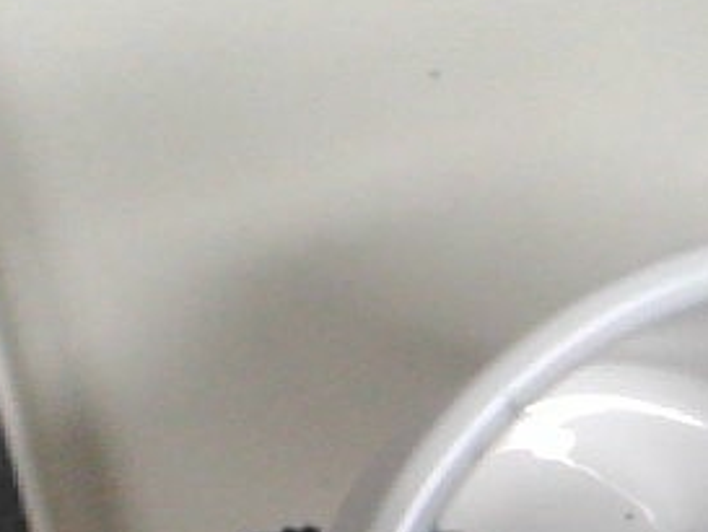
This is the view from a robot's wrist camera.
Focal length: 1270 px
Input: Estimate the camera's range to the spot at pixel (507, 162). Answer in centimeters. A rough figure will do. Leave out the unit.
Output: 26
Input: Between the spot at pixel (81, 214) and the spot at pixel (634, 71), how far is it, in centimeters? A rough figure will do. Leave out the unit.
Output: 12
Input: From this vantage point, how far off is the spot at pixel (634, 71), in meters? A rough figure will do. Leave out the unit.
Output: 0.27
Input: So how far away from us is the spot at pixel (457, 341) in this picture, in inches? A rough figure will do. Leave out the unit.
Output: 10
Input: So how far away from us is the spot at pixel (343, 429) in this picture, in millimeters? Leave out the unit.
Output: 238
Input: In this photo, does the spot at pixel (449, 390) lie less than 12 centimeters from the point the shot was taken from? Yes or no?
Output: No.
